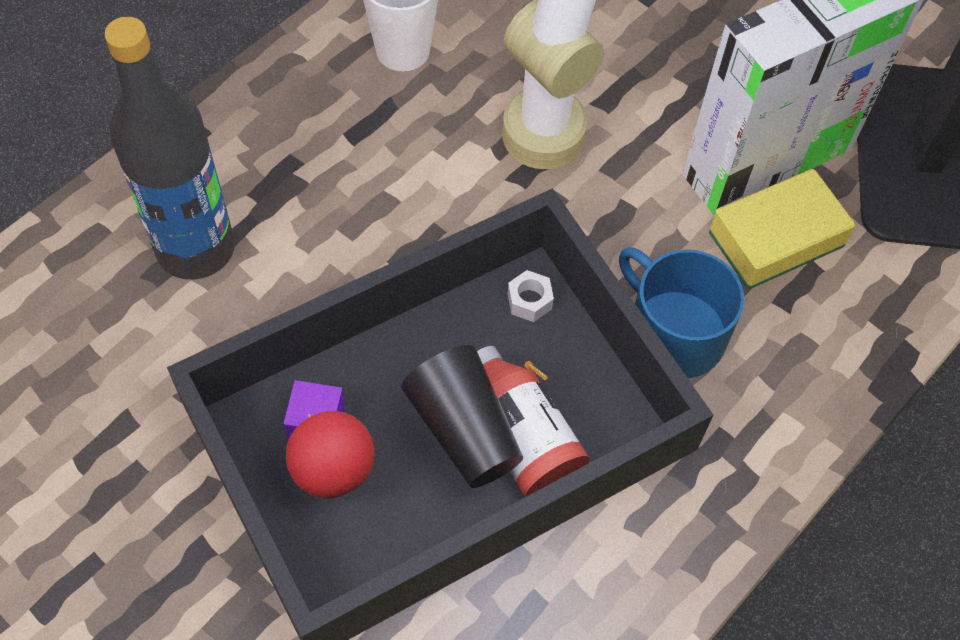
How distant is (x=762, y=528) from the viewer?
108.2cm

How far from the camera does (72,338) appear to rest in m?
1.15

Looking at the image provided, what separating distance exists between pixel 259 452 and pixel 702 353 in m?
0.40

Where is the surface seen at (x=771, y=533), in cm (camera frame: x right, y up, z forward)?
(25.0, -18.3, 108.1)

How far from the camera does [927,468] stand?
189.4 cm

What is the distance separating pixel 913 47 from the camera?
1344mm

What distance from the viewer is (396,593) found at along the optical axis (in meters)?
0.99

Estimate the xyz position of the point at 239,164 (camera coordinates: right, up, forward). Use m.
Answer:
(-0.239, 0.154, 1.249)

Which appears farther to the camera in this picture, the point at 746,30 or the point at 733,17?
the point at 733,17

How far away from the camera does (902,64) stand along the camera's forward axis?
133.3 cm

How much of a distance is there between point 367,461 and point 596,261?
275 millimetres

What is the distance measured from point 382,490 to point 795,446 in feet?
1.21

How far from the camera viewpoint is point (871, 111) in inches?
50.75

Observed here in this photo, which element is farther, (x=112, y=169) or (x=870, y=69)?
(x=112, y=169)

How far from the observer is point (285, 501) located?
42.50 inches

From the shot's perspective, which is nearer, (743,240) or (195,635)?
(195,635)

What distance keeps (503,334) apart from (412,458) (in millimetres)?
148
